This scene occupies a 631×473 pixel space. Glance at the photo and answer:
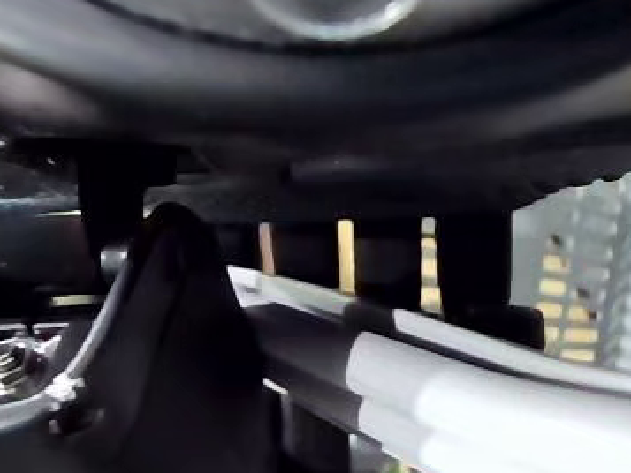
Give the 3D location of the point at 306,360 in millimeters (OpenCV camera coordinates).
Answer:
(-1, 20, 83)

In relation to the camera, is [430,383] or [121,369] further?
[430,383]

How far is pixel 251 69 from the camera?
50mm

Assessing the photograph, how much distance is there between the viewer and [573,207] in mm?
343

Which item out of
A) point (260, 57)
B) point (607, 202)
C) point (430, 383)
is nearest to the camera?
point (260, 57)

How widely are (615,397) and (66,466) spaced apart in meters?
0.06

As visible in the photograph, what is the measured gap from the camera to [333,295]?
95 millimetres

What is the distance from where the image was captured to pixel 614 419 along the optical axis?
2.48 inches

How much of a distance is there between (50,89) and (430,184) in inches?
1.94

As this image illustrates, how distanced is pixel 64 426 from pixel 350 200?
51 mm

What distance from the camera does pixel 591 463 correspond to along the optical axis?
0.207 feet

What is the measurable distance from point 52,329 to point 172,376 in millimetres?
15

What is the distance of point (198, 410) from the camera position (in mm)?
68

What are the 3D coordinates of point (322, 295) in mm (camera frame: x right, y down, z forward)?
(1, 11, 95)

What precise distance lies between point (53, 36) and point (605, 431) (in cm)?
7.1

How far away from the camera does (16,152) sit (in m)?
0.06

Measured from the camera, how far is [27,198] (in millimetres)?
59

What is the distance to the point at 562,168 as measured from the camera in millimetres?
70

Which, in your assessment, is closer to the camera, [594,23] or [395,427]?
[594,23]

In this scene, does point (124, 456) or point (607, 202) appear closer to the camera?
point (124, 456)

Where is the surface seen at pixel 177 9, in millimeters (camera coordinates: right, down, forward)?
(-12, -19, 47)

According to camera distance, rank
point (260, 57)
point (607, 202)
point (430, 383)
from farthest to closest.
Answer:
point (607, 202), point (430, 383), point (260, 57)
